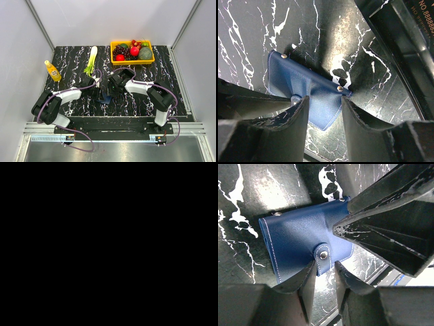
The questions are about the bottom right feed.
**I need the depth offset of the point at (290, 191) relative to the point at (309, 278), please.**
0.027 meters.

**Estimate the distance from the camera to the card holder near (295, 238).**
0.122 meters.

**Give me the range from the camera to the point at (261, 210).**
0.112 meters.

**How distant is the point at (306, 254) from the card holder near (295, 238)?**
0.022 meters.

